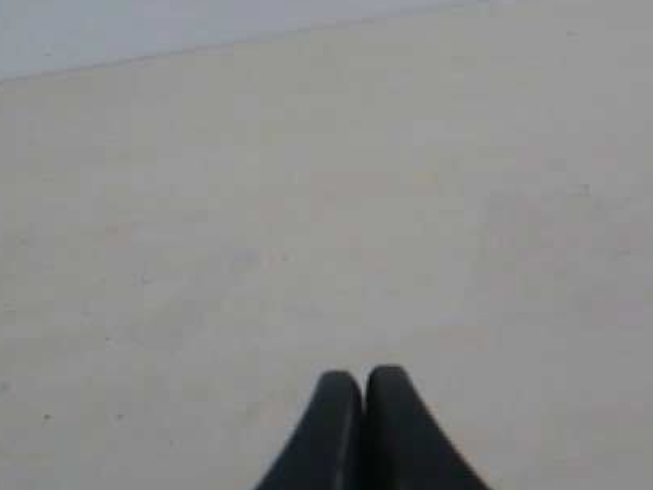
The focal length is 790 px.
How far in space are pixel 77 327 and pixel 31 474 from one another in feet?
0.299

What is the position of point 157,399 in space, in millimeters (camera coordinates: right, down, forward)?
(-77, 71, 370)

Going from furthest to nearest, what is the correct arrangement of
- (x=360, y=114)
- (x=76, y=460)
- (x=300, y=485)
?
(x=360, y=114), (x=76, y=460), (x=300, y=485)

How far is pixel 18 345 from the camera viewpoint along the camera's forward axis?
1.357ft

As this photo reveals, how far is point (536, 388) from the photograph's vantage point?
345 millimetres

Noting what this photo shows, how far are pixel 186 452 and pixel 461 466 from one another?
273 mm

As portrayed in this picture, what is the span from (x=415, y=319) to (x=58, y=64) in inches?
17.54

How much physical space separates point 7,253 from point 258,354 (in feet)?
0.618

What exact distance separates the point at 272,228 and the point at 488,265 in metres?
0.130

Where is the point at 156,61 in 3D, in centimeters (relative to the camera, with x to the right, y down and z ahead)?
(-14.7, -15.8, 68.4)

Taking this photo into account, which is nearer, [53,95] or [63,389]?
[63,389]

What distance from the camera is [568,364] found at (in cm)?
35.4

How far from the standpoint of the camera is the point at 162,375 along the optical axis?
1.255 ft

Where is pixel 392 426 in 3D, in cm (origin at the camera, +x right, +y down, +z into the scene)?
(0.8, 2.2, 9.7)

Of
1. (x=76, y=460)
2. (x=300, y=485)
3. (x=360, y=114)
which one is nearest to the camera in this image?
(x=300, y=485)

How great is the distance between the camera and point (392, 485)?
0.281ft

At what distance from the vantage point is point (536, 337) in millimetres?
370

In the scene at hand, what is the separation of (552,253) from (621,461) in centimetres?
13.1

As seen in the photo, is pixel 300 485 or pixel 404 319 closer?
pixel 300 485

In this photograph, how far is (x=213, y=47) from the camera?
0.692 metres

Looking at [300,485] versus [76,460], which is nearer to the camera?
[300,485]

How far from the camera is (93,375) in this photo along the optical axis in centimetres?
38.9

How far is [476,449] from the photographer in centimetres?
32.4
